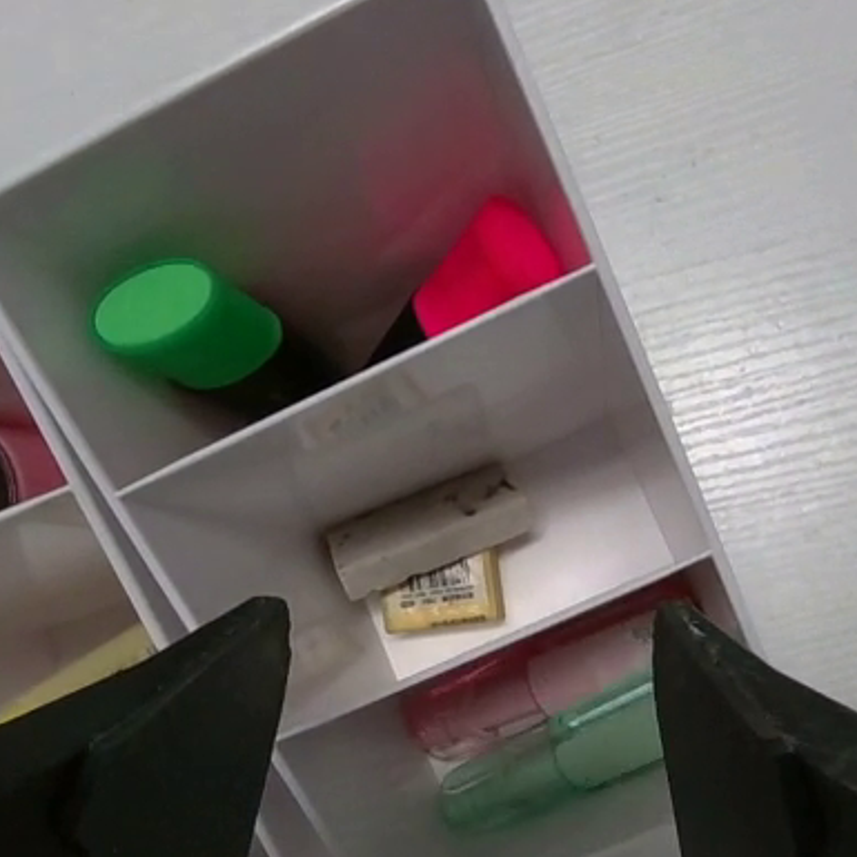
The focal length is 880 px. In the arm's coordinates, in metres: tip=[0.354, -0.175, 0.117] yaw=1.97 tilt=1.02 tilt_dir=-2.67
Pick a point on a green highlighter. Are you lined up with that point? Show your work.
Green highlighter: at (606, 737)
Where the gripper would land if lowered vertically: (511, 625)
Gap right in the image: about 0.022 m
Gap up in the image: about -0.030 m
Image right, in the arm's axes = (cos(yaw), sin(yaw)) = (cos(1.97), sin(1.97)) = (-0.389, 0.921)
Image up, in the arm's axes = (-sin(yaw), cos(yaw)) = (-0.921, -0.389)
Move = gap right * image right + gap up * image up = 0.022 * (-0.389, 0.921) + (-0.030) * (-0.921, -0.389) = (0.019, 0.032) m
New position = tip + move = (0.354, -0.175) + (0.019, 0.032) = (0.373, -0.143) m
Distance to move = sqrt(0.019^2 + 0.032^2) = 0.037 m
Lined up (within 0.02 m)? 0.037 >= 0.02, so no
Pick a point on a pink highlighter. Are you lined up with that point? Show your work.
Pink highlighter: at (501, 257)
Where the gripper would land if lowered vertically: (511, 625)
Gap right in the image: about 0.002 m
Gap up in the image: about 0.077 m
Image right, in the arm's axes = (cos(yaw), sin(yaw)) = (cos(1.97), sin(1.97)) = (-0.389, 0.921)
Image up, in the arm's axes = (-sin(yaw), cos(yaw)) = (-0.921, -0.389)
Move = gap right * image right + gap up * image up = 0.002 * (-0.389, 0.921) + 0.077 * (-0.921, -0.389) = (-0.072, -0.028) m
New position = tip + move = (0.354, -0.175) + (-0.072, -0.028) = (0.282, -0.203) m
Distance to move = sqrt((-0.072)^2 + (-0.028)^2) = 0.077 m
Lined up (within 0.02 m)? 0.077 >= 0.02, so no
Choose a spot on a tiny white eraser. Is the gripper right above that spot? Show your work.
Tiny white eraser: at (428, 530)
Where the gripper would land if lowered vertically: (511, 625)
Gap right in the image: about -0.025 m
Gap up in the image: about 0.026 m
Image right, in the arm's axes = (cos(yaw), sin(yaw)) = (cos(1.97), sin(1.97)) = (-0.389, 0.921)
Image up, in the arm's axes = (-sin(yaw), cos(yaw)) = (-0.921, -0.389)
Move = gap right * image right + gap up * image up = -0.025 * (-0.389, 0.921) + 0.026 * (-0.921, -0.389) = (-0.014, -0.033) m
New position = tip + move = (0.354, -0.175) + (-0.014, -0.033) = (0.340, -0.208) m
Distance to move = sqrt((-0.014)^2 + (-0.033)^2) = 0.036 m
Lined up (within 0.02 m)? 0.036 >= 0.02, so no
